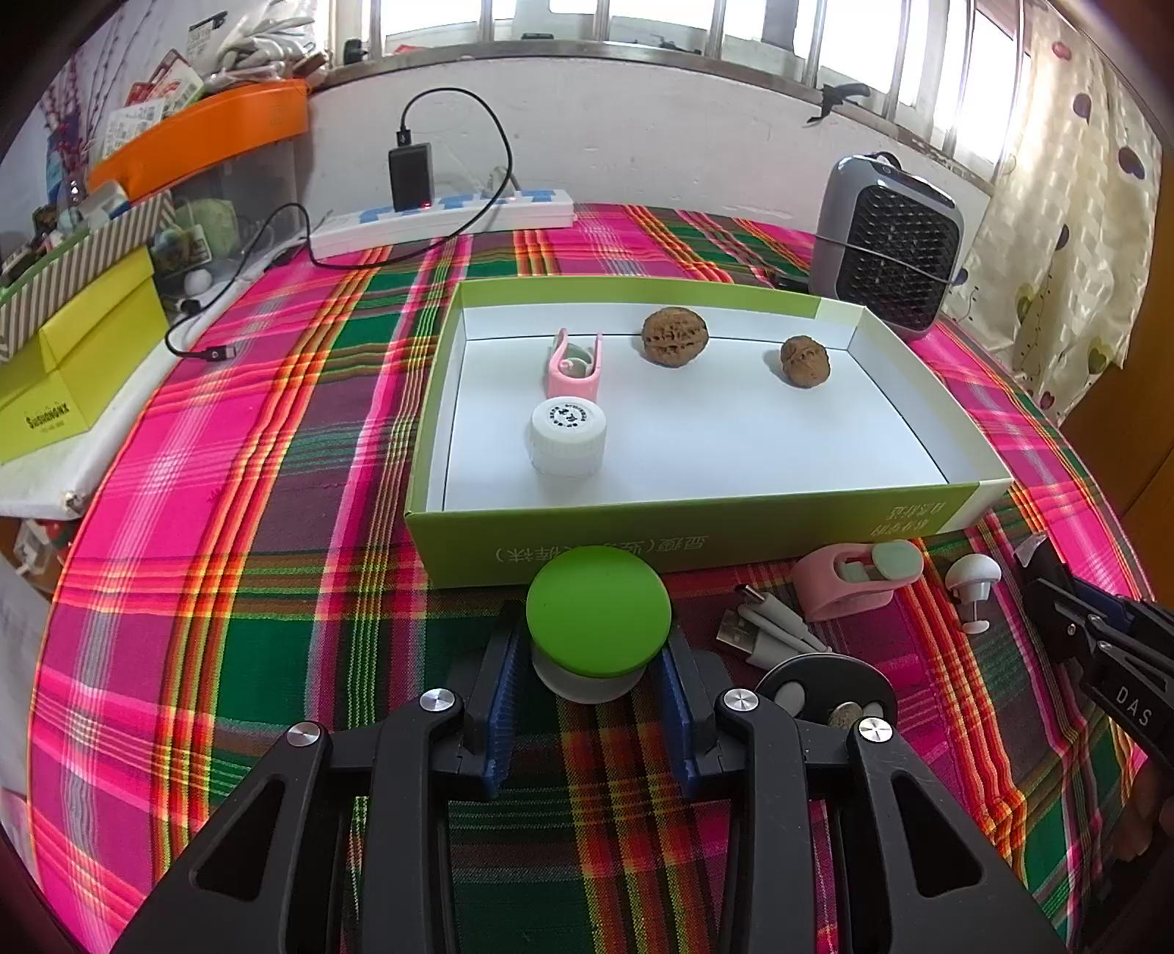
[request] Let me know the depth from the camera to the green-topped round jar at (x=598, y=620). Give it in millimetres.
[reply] 99 mm.
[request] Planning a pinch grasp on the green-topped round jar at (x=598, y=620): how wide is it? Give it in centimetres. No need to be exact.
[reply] 3 cm.
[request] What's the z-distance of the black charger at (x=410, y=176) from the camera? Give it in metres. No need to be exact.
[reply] 0.31 m.
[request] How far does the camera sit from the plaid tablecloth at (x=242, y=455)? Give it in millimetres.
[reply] 162 mm.
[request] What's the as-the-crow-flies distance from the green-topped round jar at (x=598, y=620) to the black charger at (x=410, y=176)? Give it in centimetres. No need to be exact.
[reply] 42 cm.
